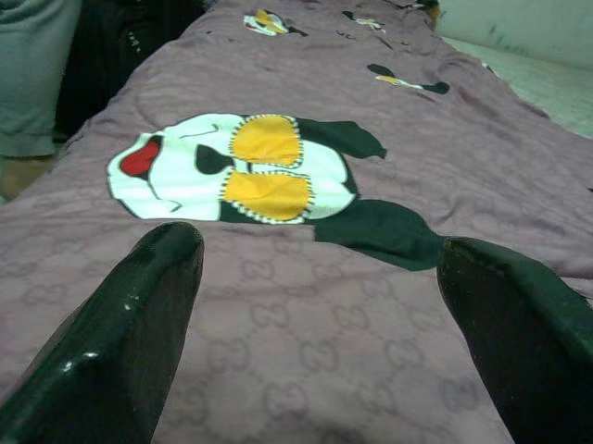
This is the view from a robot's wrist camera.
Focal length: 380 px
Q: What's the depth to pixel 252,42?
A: I'd say 25.6 inches.
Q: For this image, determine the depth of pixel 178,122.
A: 13.8 inches from the camera.
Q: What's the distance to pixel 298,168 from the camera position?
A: 12.0 inches.
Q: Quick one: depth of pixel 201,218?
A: Looks like 9.1 inches.
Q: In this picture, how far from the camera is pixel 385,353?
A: Somewhere near 6.1 inches.
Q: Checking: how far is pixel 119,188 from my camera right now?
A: About 10.2 inches from the camera.
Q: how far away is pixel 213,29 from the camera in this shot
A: The depth is 26.8 inches.
